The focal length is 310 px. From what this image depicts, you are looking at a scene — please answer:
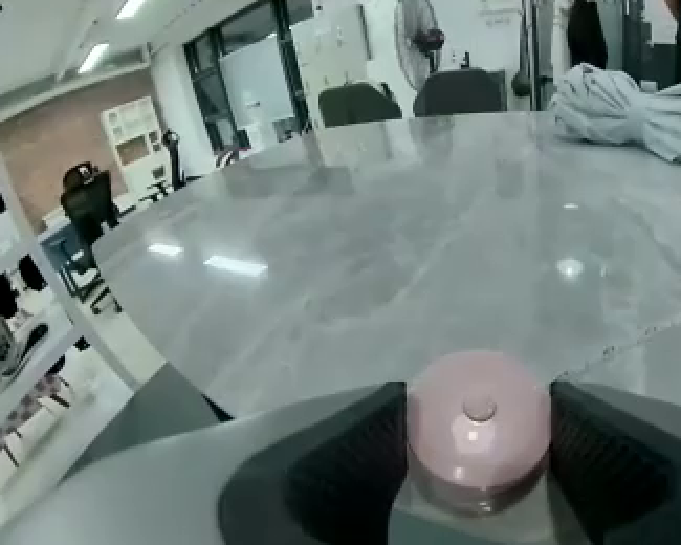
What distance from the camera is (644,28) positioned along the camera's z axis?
4.505ft

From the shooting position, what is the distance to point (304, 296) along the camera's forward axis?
0.699ft

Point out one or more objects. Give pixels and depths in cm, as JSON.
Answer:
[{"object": "tape measure", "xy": [476, 424], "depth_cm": 8.5}]

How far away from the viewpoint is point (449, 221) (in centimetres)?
23.4

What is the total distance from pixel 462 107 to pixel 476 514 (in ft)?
4.948

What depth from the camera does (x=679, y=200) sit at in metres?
0.146

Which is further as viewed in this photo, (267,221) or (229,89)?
(229,89)

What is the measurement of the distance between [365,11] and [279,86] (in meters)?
1.968

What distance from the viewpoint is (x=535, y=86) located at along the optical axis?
229.2 cm

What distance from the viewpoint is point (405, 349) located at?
0.148 meters

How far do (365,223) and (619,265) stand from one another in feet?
0.661

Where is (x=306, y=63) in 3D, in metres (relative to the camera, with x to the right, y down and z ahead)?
(-0.501, -2.161, 3.100)

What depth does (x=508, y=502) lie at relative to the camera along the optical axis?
79 millimetres

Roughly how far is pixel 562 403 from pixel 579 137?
38.7 cm

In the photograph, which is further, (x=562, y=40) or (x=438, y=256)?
(x=562, y=40)

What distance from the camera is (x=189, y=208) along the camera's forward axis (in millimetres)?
511

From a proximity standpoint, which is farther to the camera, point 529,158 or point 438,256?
point 529,158

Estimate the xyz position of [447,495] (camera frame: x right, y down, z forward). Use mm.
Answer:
(27, 71, 87)
